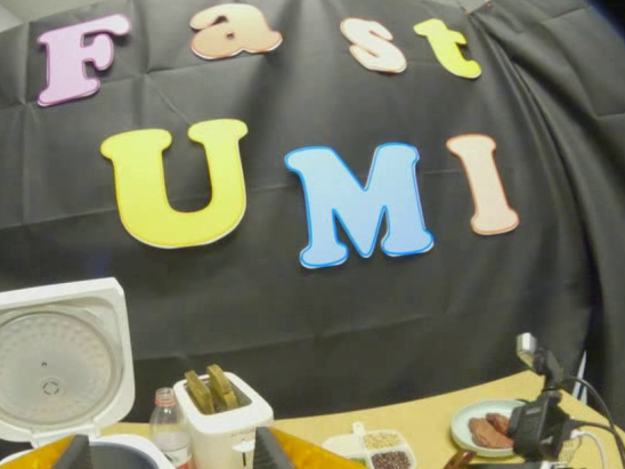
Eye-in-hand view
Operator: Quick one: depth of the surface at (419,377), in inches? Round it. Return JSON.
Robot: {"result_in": 36}
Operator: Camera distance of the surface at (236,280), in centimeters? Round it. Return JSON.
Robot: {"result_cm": 83}
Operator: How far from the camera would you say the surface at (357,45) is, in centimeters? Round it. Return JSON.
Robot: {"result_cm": 98}
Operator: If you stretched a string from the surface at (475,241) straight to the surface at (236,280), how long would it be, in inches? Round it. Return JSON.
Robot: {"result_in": 27}
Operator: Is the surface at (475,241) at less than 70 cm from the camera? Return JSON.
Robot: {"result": false}
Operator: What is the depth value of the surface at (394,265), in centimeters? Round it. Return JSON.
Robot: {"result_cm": 92}
